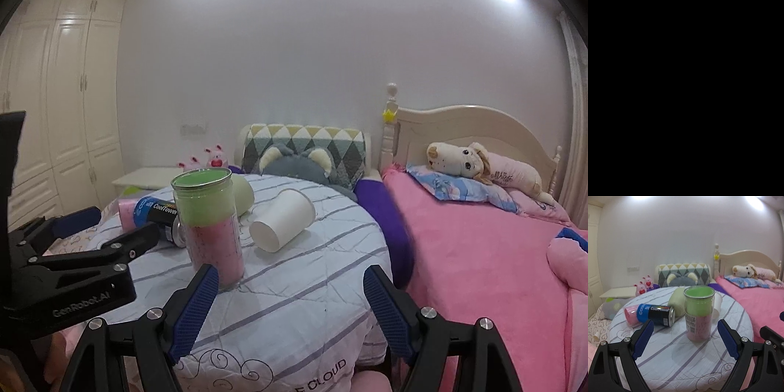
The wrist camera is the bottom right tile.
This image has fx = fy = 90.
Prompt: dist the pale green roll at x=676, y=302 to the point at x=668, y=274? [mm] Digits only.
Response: 906

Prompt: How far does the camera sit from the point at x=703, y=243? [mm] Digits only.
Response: 1155

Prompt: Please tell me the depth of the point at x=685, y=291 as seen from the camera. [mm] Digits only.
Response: 196

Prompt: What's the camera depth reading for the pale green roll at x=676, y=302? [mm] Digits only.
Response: 302

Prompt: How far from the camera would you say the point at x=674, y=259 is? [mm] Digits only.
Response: 1255

